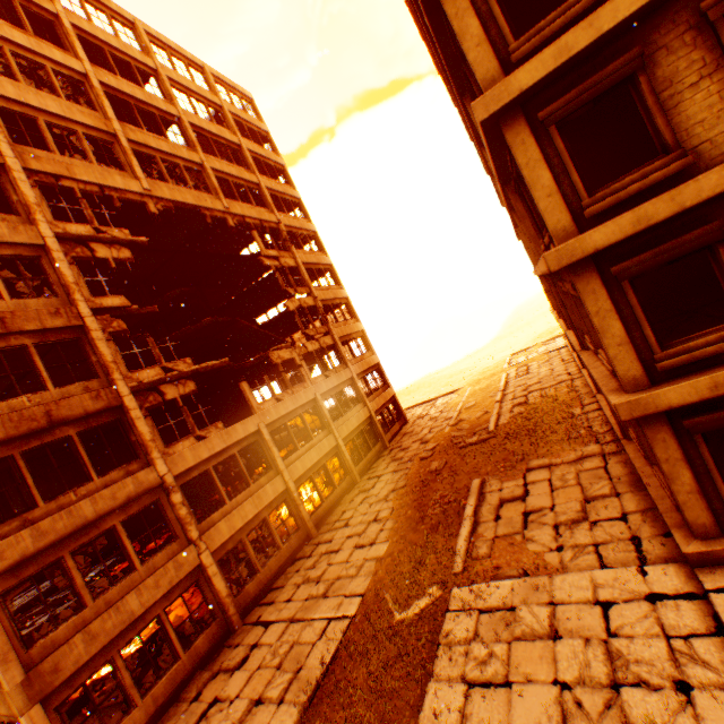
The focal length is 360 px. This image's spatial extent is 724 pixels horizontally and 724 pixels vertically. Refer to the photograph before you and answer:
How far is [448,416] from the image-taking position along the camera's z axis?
84.8 ft

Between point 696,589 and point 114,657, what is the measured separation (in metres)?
13.6

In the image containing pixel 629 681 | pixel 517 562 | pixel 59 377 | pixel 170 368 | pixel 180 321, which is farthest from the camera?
pixel 180 321

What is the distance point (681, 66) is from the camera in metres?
5.80

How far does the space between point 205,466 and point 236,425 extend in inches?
90.0

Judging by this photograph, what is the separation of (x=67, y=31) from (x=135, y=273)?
11779 mm

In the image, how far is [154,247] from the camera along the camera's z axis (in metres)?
21.7

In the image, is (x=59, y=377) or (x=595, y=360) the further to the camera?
(x=59, y=377)

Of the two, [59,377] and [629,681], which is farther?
[59,377]

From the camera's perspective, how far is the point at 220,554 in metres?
13.1

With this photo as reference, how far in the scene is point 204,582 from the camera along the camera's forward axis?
486 inches

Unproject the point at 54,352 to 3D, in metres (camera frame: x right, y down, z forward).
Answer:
(-11.98, -0.38, 14.12)

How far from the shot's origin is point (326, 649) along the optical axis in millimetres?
9578

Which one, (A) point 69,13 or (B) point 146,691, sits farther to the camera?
(A) point 69,13

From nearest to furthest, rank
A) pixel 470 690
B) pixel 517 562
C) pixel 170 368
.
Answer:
pixel 470 690 < pixel 517 562 < pixel 170 368

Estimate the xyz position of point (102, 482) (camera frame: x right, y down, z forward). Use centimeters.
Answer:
(-793, 368, 1105)

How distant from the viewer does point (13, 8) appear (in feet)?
52.1

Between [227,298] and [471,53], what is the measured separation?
3224 centimetres

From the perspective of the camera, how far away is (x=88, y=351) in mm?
12203

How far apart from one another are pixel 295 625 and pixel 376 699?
4.54 meters

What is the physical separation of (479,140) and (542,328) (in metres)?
53.9

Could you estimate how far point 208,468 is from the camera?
1415 centimetres

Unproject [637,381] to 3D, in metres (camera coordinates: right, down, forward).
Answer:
(5.21, 0.37, 6.85)
